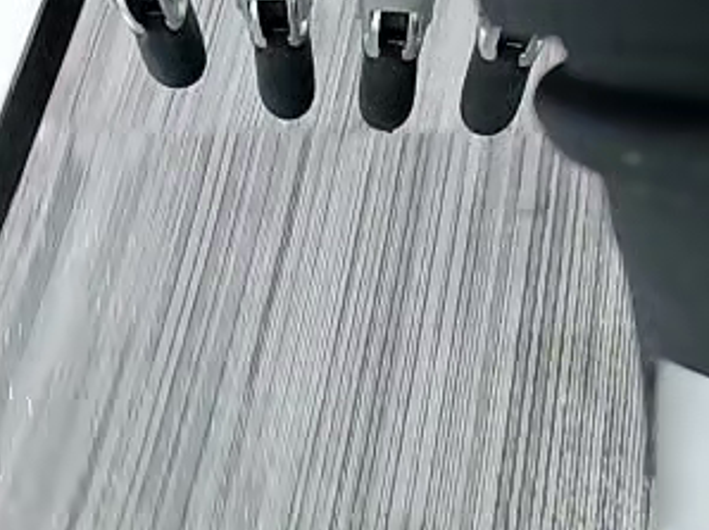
Roughly how far is pixel (84, 469) from pixel (674, 200) in the actual scene? Measure in mm. Tell me briefly.

Somewhere around 615 millimeters.

Estimate the distance that separates pixel (44, 495) and pixel (86, 17). Measure in mm. Tell me briefly.

It's about 520 millimeters.

For pixel (674, 200) and pixel (384, 374), whose distance to the camera is larger? Tell me briefly.

pixel (384, 374)

Please compute the straight-line distance between pixel (626, 500) and pixel (600, 341). Measure in mm. Tell me briefly.

I'd say 109 millimeters.

Need depth of pixel (626, 500) from the camera. Measure in mm. Tell me briefly.

Maybe 486 millimeters.

Could you check if pixel (86, 17) is closer to the camera than 1000 millimeters? (yes/no)

yes

Guess how far pixel (84, 469) is from the lens. Measure in mm. Tell me briefly.

I'd say 599 millimeters.

What's the distance from my viewpoint to pixel (44, 495)? Measure in mm. Tell me briefly.

Around 599 millimeters.

